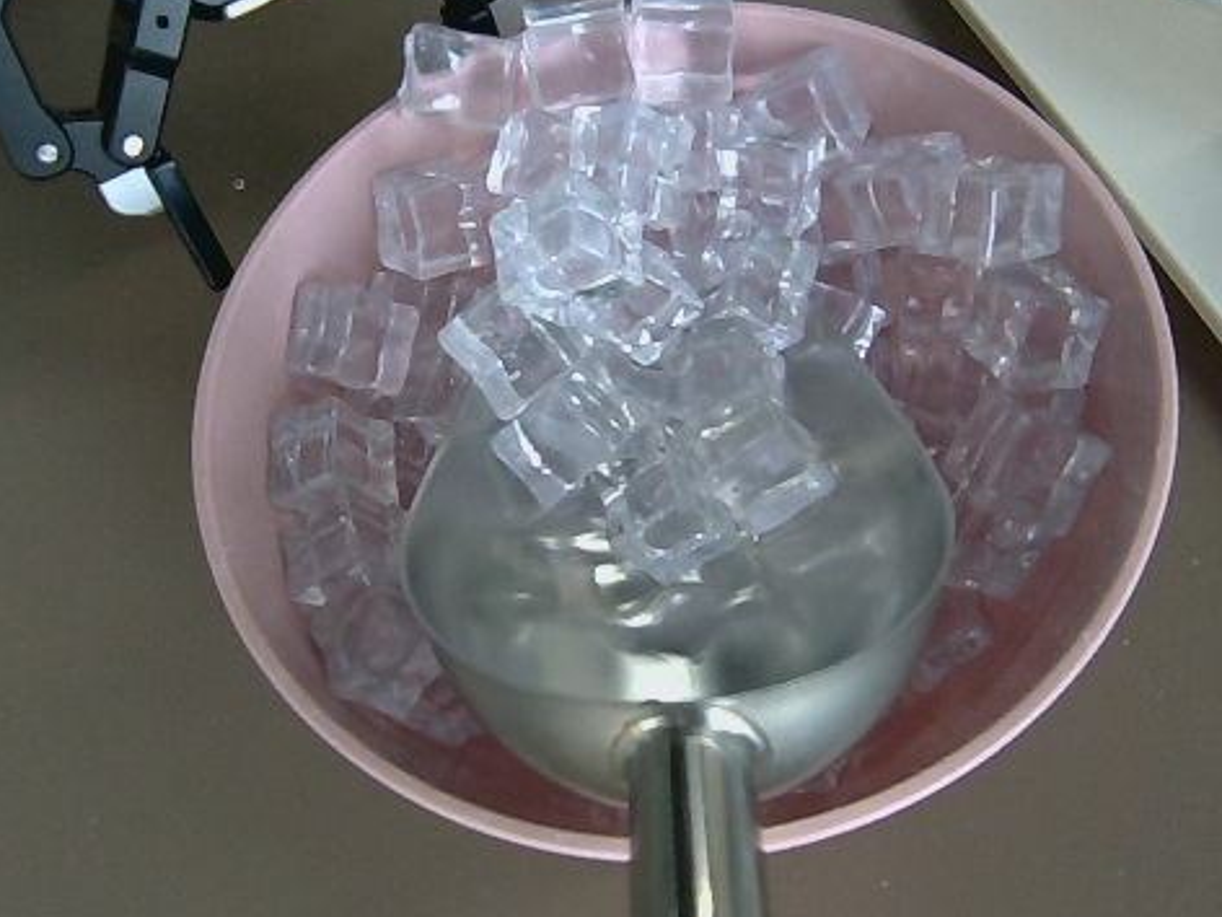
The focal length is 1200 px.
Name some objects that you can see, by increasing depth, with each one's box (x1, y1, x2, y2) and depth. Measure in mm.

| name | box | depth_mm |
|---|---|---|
| clear ice cube | [603, 438, 738, 585] | 160 |
| clear ice cube | [689, 399, 836, 536] | 167 |
| clear ice cube | [492, 347, 650, 508] | 183 |
| clear ice cube | [438, 290, 577, 420] | 202 |
| clear ice cube | [963, 259, 1108, 391] | 256 |
| clear ice cube | [520, 10, 634, 111] | 257 |
| clear ice cube | [927, 155, 1064, 267] | 259 |
| clear ice cube | [280, 487, 399, 606] | 267 |
| clear ice cube | [740, 47, 872, 153] | 268 |
| clear ice cube | [821, 132, 966, 256] | 269 |
| clear ice cube | [399, 23, 520, 130] | 271 |
| clear ice cube | [373, 161, 497, 280] | 275 |
| clear ice cube | [269, 396, 399, 515] | 276 |
| clear ice cube | [285, 280, 419, 396] | 281 |
| pink bowl | [194, 5, 1175, 860] | 286 |

